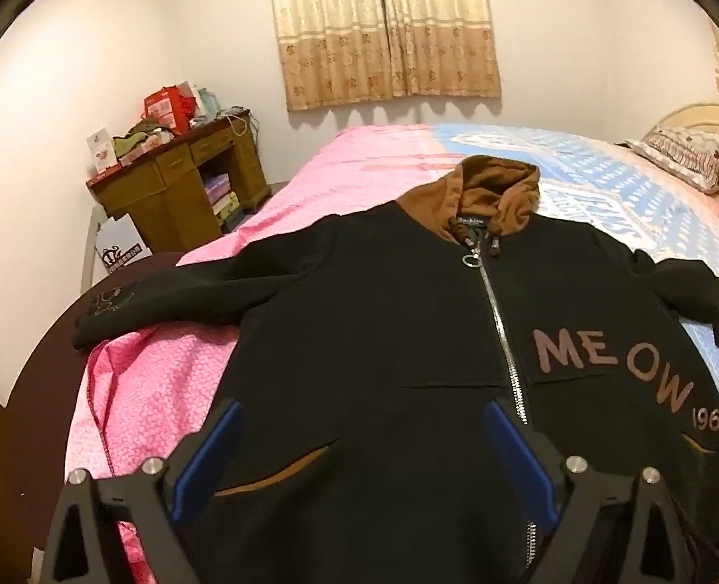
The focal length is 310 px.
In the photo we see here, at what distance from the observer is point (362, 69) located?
1.61 meters

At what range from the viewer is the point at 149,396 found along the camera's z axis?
0.719 ft

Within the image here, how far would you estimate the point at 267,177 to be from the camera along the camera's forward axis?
2.23m

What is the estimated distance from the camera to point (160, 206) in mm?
1253

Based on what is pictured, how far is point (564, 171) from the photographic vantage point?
608 millimetres

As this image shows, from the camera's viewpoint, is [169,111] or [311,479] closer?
[311,479]

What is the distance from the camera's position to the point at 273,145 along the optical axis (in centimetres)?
206.2

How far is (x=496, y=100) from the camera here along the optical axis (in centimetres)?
162.6

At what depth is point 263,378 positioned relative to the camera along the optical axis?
8.71 inches

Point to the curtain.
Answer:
(387, 37)

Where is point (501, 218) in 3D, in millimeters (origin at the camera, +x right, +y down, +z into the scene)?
(193, -104, 378)

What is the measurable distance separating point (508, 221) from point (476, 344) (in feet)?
0.73

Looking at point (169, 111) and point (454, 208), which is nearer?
point (454, 208)

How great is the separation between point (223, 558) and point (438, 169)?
2.389ft

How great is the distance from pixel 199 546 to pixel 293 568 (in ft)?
0.22

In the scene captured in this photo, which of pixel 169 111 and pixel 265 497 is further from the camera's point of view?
pixel 169 111

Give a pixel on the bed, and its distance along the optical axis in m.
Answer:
(352, 177), 0.631 m

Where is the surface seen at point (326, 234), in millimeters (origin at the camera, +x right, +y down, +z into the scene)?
(-39, -69, 361)

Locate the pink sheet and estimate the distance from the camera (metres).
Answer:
[172, 376], 0.236 metres

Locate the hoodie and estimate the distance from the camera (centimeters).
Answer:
[372, 336], 24.9 centimeters

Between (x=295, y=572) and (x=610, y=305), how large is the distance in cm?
35.8
